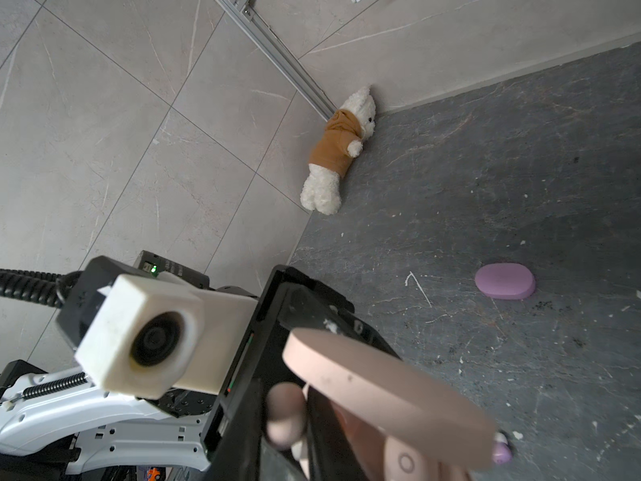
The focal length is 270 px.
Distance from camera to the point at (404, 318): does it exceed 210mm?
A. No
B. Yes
B. Yes

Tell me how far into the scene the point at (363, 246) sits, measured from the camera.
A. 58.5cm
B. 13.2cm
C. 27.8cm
A. 58.5cm

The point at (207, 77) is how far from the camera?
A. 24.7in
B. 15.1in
A. 24.7in

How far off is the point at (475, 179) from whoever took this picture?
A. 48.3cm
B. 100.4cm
A. 48.3cm

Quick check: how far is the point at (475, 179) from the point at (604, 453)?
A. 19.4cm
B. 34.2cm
B. 34.2cm

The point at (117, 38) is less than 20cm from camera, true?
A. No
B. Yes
A. No

